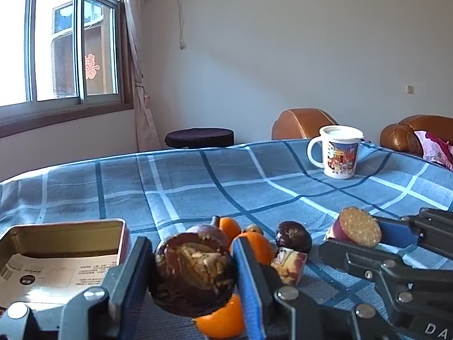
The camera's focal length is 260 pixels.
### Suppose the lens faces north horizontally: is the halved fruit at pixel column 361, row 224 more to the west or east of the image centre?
East

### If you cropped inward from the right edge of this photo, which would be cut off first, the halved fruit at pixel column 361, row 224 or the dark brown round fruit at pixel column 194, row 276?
The halved fruit

